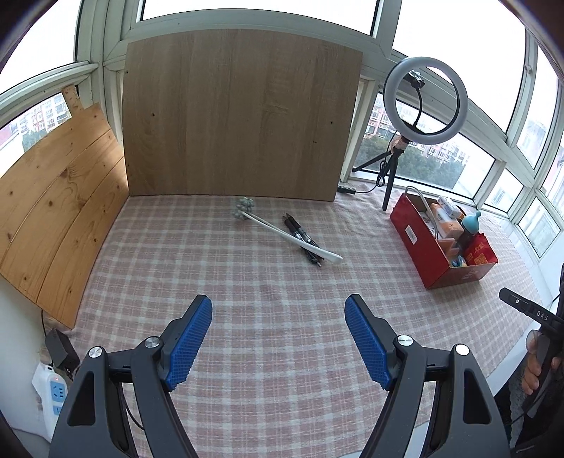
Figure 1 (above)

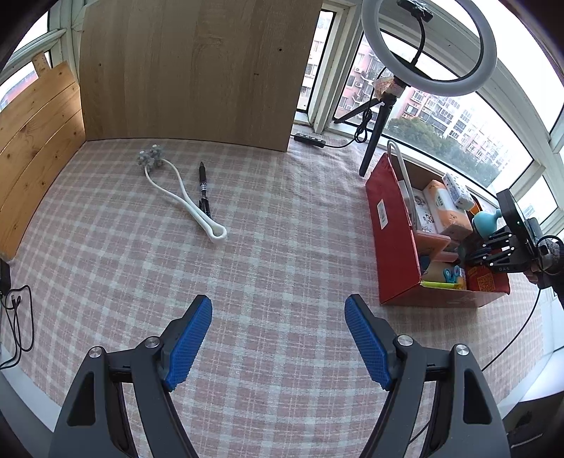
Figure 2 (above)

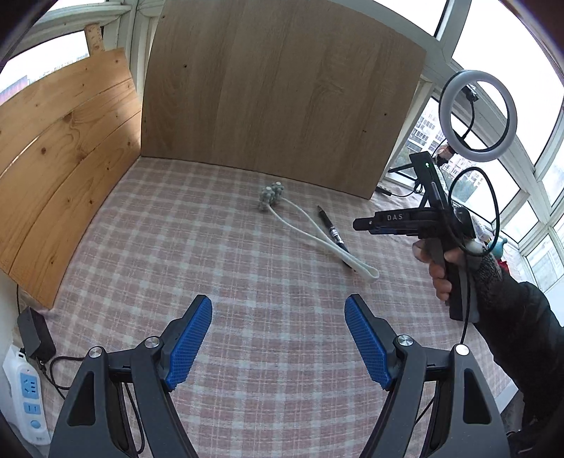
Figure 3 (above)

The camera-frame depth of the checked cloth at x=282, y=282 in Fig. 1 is 14.8 inches.
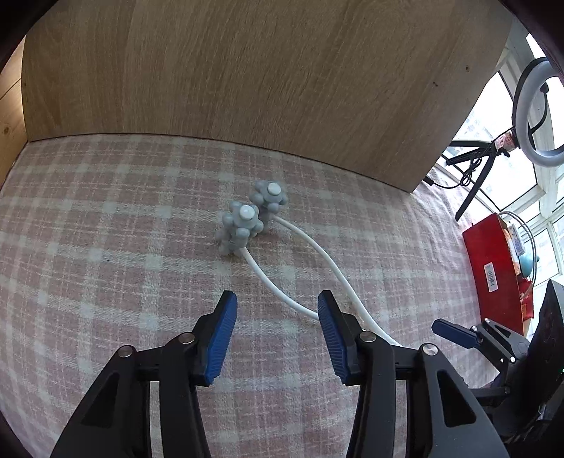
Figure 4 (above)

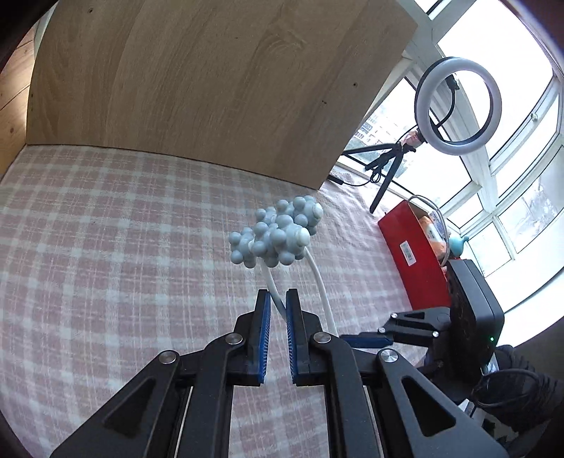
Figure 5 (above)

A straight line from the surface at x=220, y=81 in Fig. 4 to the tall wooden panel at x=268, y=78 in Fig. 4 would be 1.6 inches long.
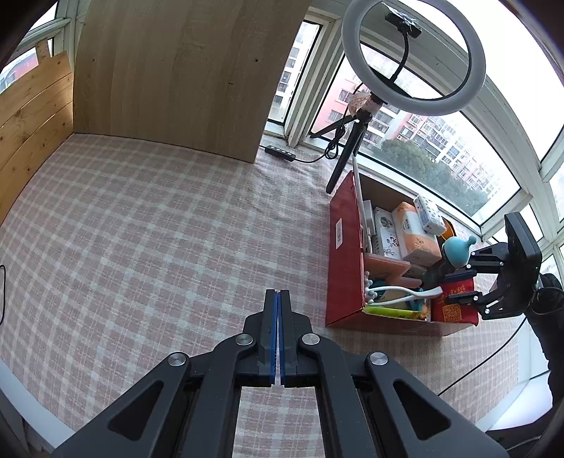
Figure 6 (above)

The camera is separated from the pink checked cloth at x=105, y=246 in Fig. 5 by 6.4 inches.
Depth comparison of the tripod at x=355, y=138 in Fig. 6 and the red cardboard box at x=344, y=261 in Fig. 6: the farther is the tripod.
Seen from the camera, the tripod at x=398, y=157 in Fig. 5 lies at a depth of 16.5 inches.
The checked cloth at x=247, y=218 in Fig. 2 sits 12.6 inches from the camera.
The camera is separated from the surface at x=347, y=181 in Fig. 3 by 18.1 inches.
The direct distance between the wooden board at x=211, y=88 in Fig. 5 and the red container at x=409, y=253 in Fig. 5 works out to 17.7 inches.
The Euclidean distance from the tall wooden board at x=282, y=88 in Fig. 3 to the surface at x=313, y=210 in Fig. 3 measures 9.7 inches.
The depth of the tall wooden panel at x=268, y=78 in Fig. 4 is 5.8 inches.
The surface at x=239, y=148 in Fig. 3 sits 16.1 inches from the camera.
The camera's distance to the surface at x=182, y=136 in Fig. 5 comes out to 10.0 inches.
